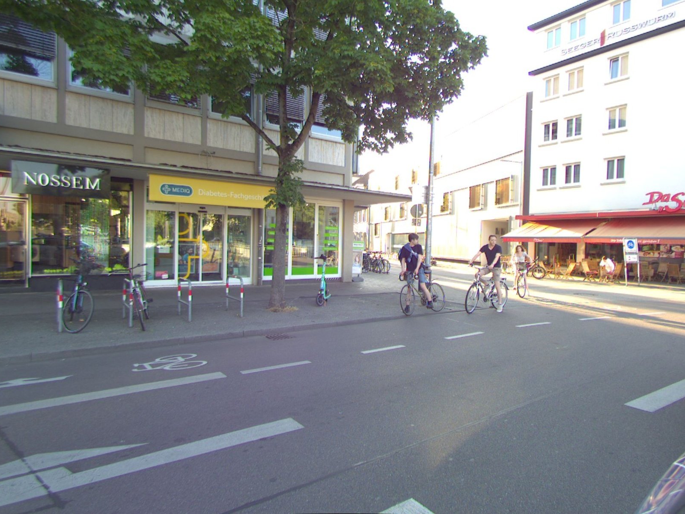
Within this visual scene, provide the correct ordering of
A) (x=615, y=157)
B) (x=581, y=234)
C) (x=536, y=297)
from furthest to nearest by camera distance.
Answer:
1. (x=615, y=157)
2. (x=581, y=234)
3. (x=536, y=297)

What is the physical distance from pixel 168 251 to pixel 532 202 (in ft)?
79.0

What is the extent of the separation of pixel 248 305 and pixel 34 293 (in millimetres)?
5308

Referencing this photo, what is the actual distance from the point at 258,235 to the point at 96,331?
7283 millimetres

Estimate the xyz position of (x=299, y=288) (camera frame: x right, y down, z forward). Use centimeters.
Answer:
(-135, 95, 1329)

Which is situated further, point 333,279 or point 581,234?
point 581,234

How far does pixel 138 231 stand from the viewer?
39.3 ft

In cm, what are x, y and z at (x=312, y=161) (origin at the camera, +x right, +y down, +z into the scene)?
(-106, -327, 1512)

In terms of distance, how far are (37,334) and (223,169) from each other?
604 cm

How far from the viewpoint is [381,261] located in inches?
880

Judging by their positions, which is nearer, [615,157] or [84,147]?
[84,147]

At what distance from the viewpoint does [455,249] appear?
1530 inches

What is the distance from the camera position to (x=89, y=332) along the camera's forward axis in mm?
6917

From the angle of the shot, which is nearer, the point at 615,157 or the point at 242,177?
the point at 242,177

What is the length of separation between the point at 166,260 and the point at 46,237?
153 inches

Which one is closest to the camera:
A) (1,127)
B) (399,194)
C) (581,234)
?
(1,127)

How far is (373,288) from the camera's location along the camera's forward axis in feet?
46.6

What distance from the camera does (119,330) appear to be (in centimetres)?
723

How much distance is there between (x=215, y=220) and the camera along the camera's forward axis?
16668mm

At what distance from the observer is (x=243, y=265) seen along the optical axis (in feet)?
48.1

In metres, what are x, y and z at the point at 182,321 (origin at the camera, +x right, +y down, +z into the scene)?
(-3.05, 1.17, 8.15)

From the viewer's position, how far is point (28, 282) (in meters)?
10.9

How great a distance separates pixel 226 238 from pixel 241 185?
7.23ft
